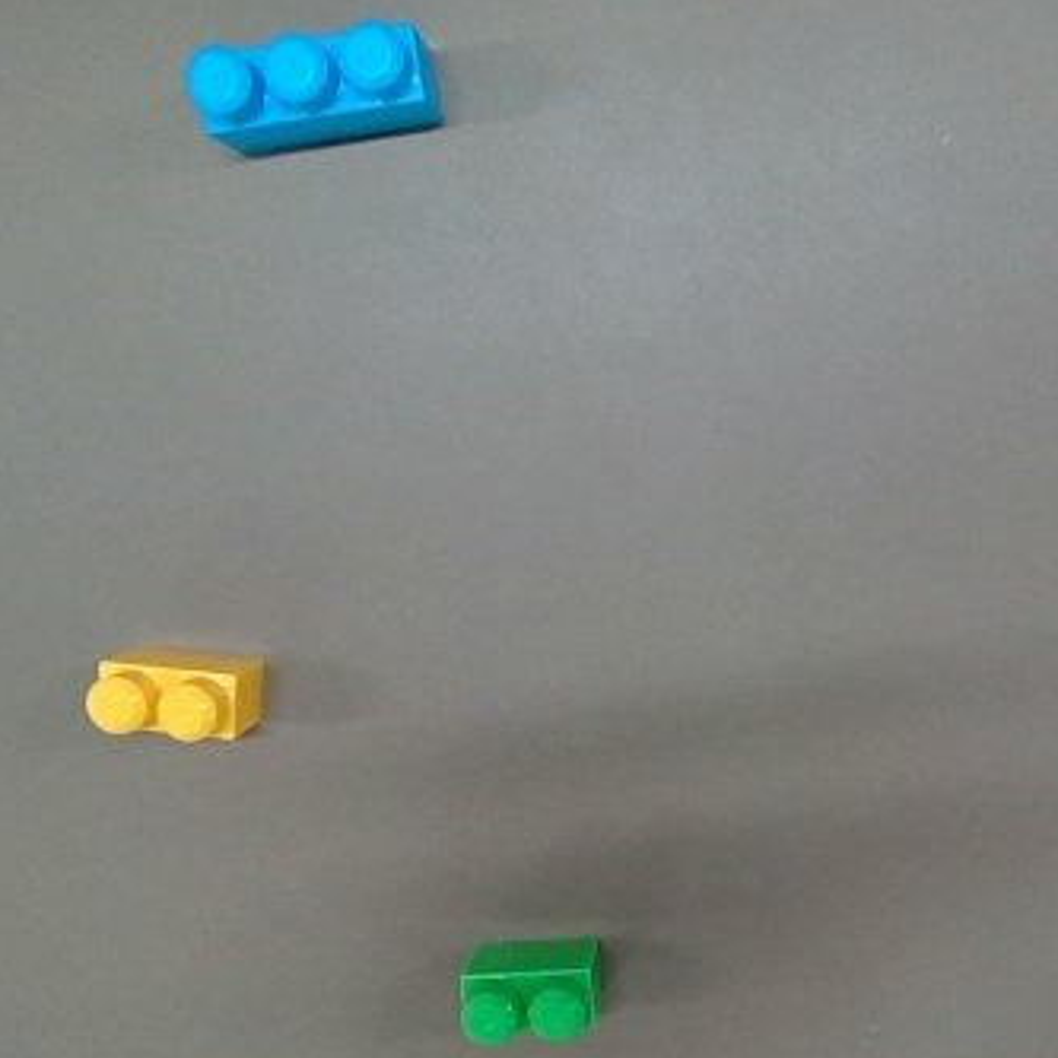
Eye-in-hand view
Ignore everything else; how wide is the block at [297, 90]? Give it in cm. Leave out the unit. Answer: 4.6
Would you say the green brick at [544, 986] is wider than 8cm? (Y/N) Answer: N
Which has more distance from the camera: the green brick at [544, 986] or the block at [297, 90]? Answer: green brick
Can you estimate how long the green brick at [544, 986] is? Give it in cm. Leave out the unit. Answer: 6.6
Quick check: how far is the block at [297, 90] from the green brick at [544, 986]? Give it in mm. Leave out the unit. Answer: 411
